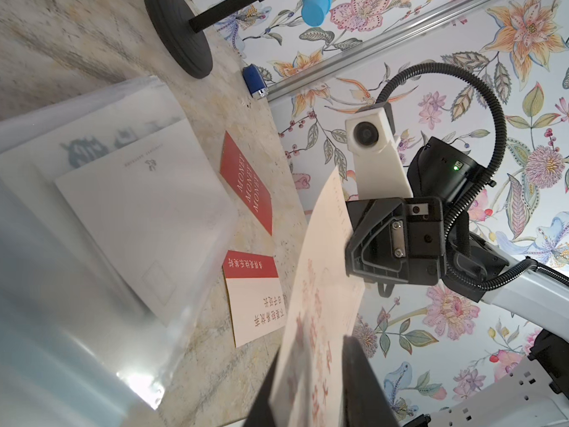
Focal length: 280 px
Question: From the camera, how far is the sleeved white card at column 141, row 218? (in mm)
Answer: 184 mm

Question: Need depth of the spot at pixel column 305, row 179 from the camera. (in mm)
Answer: 818 mm

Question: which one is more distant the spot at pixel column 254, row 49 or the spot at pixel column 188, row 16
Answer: the spot at pixel column 254, row 49

